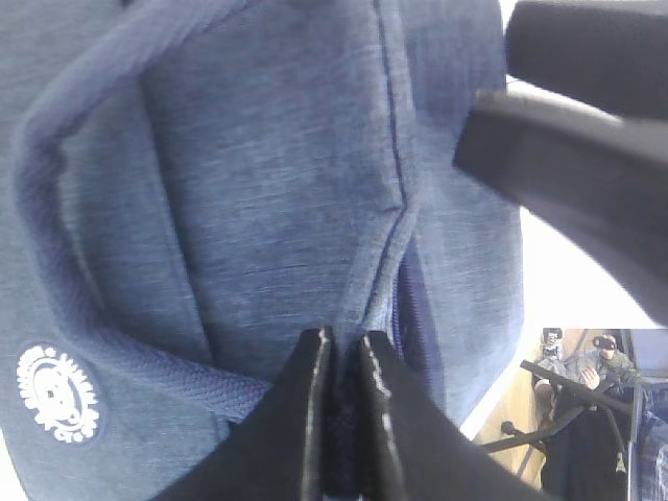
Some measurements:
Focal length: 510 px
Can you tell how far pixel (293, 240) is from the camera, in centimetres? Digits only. 12.7
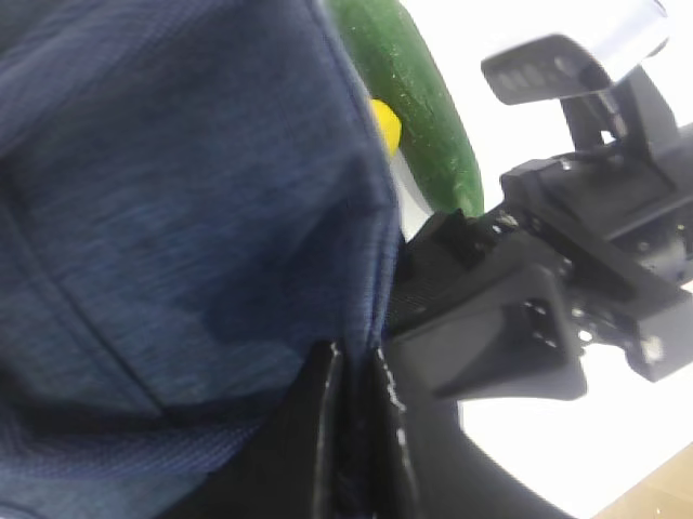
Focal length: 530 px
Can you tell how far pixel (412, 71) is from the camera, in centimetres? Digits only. 29.5
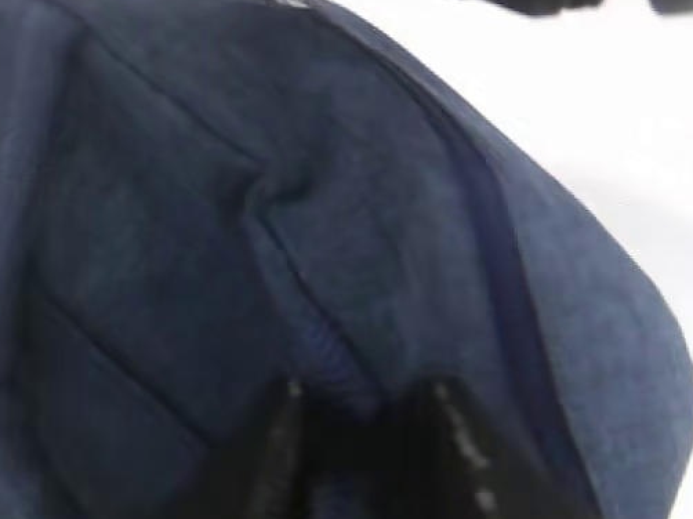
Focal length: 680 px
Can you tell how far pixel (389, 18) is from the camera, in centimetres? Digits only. 46.7
